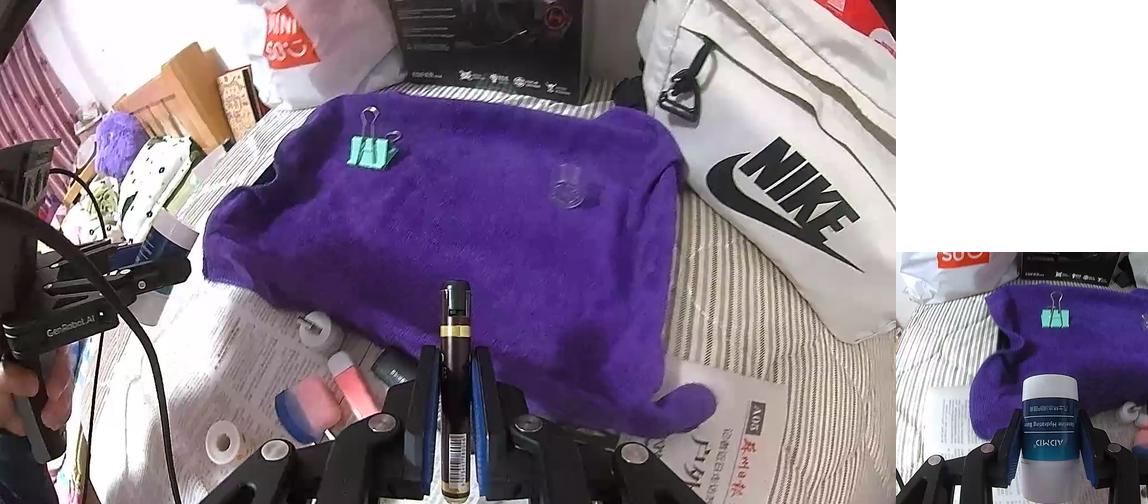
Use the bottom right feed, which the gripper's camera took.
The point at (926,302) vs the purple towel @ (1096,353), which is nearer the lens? purple towel @ (1096,353)
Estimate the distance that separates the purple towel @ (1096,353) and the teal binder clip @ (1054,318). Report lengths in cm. 8.2
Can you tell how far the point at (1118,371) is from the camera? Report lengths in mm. 221
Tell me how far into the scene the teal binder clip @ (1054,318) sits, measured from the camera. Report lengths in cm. 25.7
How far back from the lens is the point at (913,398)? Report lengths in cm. 21.1
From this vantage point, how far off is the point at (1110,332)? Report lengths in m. 0.261
